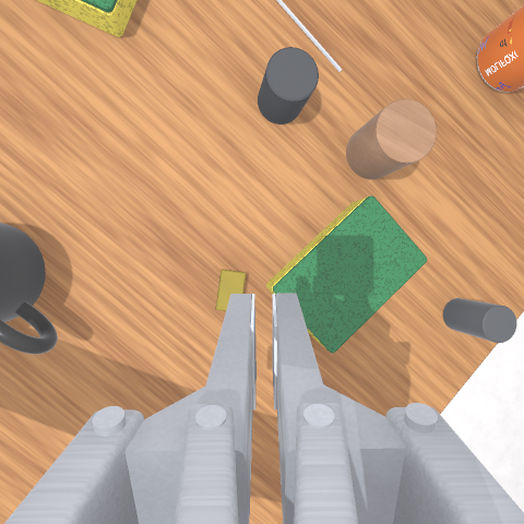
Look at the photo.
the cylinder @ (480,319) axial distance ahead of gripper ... 6.3 in.
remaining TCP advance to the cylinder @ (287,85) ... 7.9 in.
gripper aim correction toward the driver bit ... Right: 1.5 in; up: 3.9 in.
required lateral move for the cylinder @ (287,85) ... Right.
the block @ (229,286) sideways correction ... Left: 1.0 in.
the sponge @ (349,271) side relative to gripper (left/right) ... Right.
